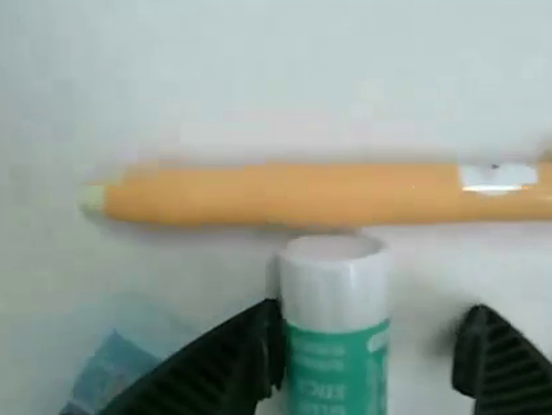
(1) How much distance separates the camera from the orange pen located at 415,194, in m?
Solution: Around 0.117 metres.
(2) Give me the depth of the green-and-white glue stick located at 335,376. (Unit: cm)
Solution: Around 12.3 centimetres.
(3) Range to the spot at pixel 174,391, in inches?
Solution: Around 4.2 inches.
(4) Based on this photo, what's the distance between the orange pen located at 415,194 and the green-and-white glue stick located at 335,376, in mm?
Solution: Around 41 millimetres.
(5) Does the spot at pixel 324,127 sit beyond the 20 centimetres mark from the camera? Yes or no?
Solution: No.
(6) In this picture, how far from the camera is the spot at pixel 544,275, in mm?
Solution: Around 132 millimetres.
